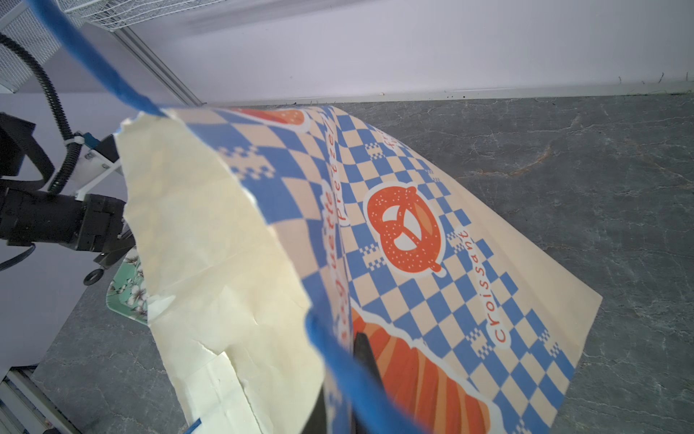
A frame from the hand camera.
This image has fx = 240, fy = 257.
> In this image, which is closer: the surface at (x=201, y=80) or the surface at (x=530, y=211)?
surface at (x=530, y=211)
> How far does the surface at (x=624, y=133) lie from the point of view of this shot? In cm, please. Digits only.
35.5
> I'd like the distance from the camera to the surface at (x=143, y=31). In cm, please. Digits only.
60.0
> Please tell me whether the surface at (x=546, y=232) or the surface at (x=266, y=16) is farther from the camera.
surface at (x=266, y=16)
